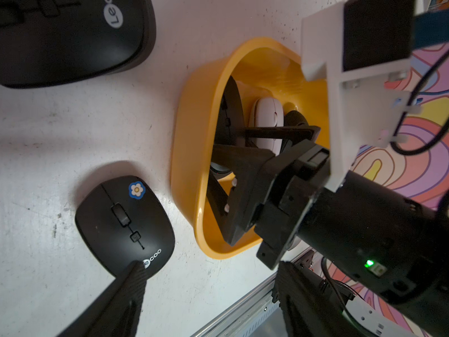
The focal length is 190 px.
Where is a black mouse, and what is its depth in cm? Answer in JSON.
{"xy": [122, 220], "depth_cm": 13.8}
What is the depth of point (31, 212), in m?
0.123
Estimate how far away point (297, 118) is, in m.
0.246
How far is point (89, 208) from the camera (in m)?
0.130
